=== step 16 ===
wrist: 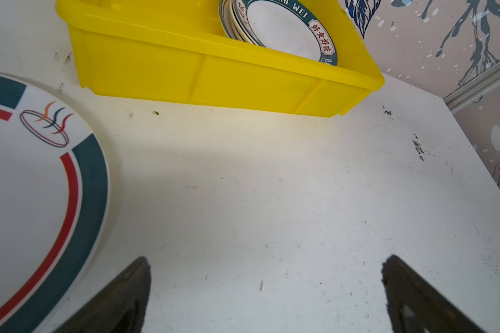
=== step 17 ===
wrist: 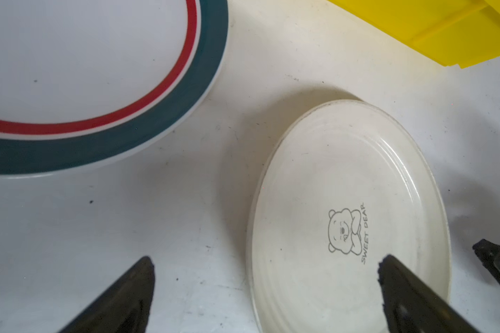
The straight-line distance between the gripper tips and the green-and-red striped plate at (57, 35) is 15.9 cm.
